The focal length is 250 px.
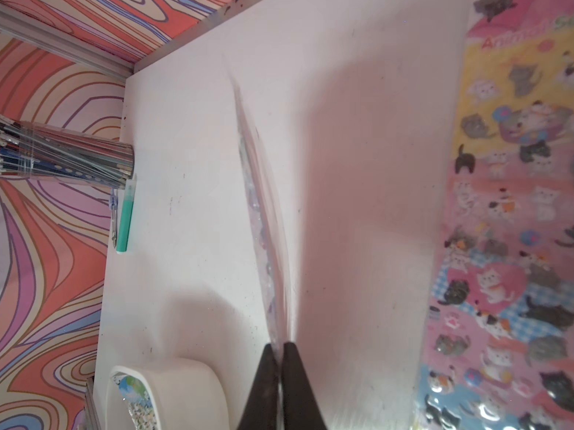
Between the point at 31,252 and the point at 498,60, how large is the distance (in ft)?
2.486

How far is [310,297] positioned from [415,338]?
0.222ft

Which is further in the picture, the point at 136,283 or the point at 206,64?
the point at 136,283

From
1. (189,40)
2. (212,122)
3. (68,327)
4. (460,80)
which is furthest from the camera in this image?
(68,327)

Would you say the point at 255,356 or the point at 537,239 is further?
the point at 255,356

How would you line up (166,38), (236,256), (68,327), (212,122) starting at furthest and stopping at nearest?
1. (68,327)
2. (166,38)
3. (212,122)
4. (236,256)

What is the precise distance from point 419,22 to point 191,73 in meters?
0.288

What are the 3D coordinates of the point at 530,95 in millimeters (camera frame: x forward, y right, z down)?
(110, 104, -48)

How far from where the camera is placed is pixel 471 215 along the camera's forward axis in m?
0.120

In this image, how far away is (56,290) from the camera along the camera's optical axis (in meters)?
0.542

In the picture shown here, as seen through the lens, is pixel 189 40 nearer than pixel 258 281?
No

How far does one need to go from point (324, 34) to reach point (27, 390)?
86.7cm

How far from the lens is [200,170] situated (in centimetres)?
29.5

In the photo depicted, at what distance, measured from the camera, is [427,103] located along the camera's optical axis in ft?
0.447

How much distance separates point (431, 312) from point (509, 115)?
0.304ft

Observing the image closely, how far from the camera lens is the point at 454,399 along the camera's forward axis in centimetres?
11.9

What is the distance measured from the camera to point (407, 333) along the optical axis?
0.134 meters

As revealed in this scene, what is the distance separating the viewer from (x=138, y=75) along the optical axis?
18.22 inches

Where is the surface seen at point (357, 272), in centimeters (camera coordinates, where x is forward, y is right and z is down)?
(15.5, 4.4, 3.4)

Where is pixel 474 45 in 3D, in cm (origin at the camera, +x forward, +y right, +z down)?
(12.4, 9.1, -7.7)

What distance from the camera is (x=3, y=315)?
488mm

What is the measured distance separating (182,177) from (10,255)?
46.6 centimetres

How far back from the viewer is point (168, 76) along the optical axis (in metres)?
0.387
